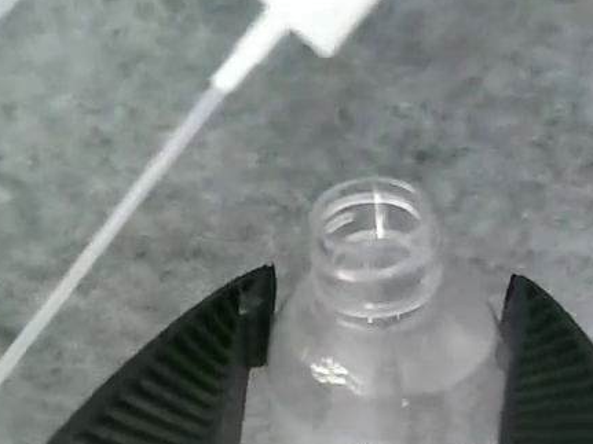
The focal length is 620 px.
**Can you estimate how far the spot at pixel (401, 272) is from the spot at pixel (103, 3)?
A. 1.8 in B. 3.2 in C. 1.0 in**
B

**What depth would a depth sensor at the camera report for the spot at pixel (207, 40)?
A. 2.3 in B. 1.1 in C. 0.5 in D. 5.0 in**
D

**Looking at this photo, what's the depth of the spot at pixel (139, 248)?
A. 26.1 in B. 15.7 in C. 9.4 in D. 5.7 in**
D

